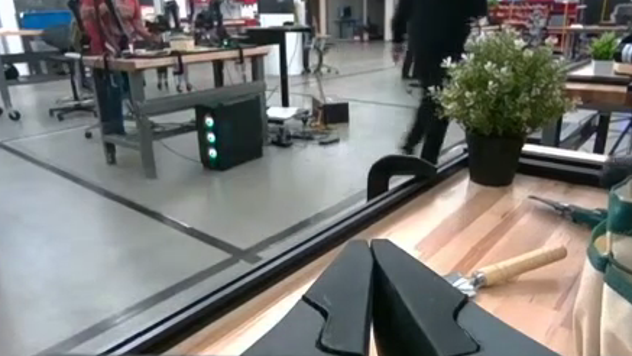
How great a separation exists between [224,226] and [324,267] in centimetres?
228.5

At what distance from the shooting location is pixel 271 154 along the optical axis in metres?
3.94

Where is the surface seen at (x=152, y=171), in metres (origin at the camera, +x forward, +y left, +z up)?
(3.580, 1.237, 0.049)

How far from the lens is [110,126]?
3.81m

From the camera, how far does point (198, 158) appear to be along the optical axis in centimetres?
391.9

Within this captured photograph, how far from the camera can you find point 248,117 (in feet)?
12.39

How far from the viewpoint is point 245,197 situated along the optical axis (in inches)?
121.77

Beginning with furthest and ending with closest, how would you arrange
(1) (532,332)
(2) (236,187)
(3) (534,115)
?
(2) (236,187) → (3) (534,115) → (1) (532,332)

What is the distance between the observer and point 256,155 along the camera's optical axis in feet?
12.85

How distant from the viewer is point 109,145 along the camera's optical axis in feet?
13.38

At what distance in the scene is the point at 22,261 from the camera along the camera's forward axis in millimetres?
2474

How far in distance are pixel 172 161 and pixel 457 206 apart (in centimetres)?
352.6

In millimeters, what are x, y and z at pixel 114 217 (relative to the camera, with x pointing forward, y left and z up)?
(2927, 1247, -247)

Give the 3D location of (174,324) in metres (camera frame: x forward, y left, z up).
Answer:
(0.392, 0.119, -0.123)

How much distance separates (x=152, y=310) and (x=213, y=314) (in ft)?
5.70

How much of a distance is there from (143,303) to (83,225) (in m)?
1.06

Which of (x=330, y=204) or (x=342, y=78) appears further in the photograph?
(x=342, y=78)

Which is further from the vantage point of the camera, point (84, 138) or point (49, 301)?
point (84, 138)

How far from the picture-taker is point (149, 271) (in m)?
2.29

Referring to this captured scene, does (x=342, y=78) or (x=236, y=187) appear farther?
(x=342, y=78)

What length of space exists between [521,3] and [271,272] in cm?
462.9

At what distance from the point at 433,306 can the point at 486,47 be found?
634 mm

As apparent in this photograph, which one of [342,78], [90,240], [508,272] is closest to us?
[508,272]
